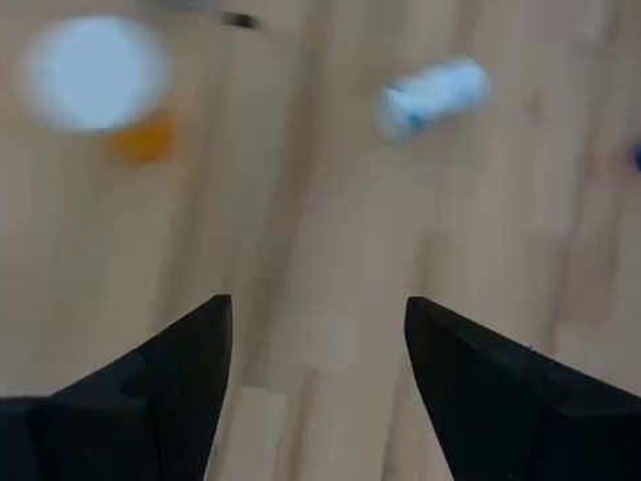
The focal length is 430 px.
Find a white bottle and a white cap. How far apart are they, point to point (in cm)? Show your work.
White bottle: at (437, 94), depth ≈ 34.2 cm
White cap: at (95, 75), depth ≈ 16.3 cm
Gap across the image ≈ 20.0 cm
Depth gap = 34.2 − 16.3 = 17.9 cm
Straight-line distance = √(gap across the image² + depth gap²) = √(20.0² + 17.9²) = 26.8 cm
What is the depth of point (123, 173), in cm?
22.7
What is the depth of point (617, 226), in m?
0.400
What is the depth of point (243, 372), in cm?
36.9
